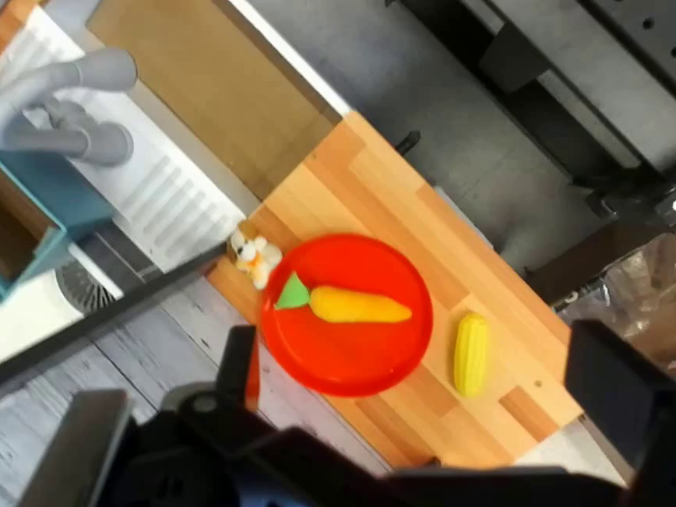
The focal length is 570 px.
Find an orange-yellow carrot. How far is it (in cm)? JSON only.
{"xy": [362, 306], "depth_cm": 59.0}
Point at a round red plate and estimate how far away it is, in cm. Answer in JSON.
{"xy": [350, 362], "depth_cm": 63.4}
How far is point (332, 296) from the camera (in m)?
0.59
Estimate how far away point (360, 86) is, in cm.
127.7
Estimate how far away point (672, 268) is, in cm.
108.8
